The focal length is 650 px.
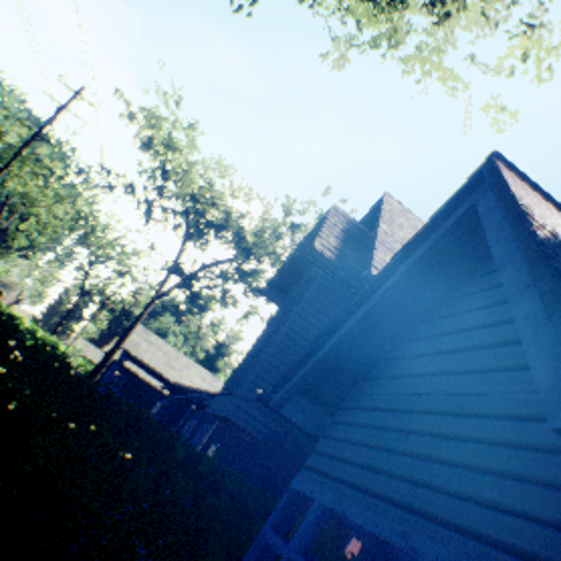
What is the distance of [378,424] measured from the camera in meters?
5.23

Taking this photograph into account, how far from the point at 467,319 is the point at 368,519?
169cm

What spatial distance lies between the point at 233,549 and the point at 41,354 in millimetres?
3597

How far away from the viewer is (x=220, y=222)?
128 feet

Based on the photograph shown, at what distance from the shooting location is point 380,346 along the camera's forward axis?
241 inches

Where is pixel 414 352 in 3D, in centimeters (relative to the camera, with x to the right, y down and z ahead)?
(120, 63, 554)

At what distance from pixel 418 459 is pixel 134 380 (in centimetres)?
6939

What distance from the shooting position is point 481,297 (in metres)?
4.96

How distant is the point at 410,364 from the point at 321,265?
7.97 m

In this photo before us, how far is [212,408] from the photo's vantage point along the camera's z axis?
52.1 feet

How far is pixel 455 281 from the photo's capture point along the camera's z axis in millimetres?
5531

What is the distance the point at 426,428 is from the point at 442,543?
3.71 ft

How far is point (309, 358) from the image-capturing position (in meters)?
6.48

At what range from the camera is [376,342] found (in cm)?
612

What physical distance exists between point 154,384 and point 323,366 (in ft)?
217

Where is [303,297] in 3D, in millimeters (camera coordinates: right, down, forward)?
(623, 397, 14593)

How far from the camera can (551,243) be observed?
3.15 metres

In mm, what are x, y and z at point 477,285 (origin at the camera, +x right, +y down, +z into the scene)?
(1666, 48, 5215)
